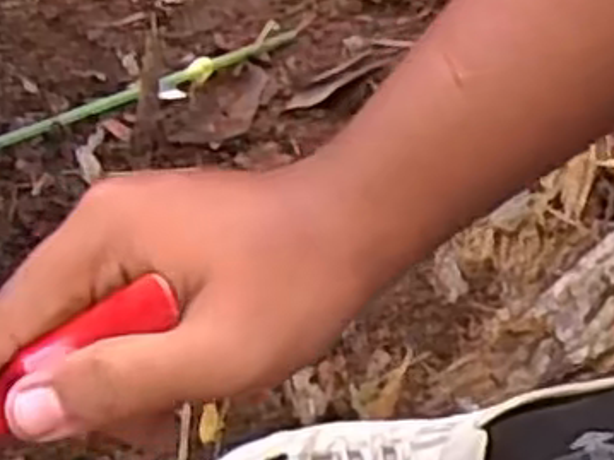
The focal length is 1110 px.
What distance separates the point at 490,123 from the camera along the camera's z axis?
312 mm

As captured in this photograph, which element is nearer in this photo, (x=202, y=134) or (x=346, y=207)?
(x=346, y=207)

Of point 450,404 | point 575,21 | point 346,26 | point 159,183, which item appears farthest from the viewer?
point 346,26

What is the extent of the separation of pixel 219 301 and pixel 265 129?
0.41 m

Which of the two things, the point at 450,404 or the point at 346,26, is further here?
the point at 346,26

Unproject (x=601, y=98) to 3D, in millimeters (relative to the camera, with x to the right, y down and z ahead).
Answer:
(81, -36, 310)

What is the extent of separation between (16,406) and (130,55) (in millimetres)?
455

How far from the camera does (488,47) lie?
30.9 centimetres

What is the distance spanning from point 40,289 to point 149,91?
1.362 feet

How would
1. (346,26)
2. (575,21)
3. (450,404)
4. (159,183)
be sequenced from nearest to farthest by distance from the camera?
(575,21) → (159,183) → (450,404) → (346,26)

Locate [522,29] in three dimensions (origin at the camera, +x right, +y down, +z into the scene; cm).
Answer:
(5.9, -5.5, 30.4)

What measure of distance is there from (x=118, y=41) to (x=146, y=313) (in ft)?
1.47

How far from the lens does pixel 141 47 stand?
732mm

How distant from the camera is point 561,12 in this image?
11.80 inches

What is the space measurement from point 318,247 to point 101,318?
0.07 metres

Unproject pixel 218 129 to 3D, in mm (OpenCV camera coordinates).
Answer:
(-58, -66, 719)

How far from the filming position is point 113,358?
1.014 ft

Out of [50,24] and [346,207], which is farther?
[50,24]

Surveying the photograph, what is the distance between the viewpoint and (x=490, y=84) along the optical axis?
1.014ft

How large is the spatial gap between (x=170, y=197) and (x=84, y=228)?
0.03 m

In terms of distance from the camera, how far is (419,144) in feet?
1.04

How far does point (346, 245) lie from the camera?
32.4 centimetres

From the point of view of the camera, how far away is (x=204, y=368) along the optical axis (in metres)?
0.31
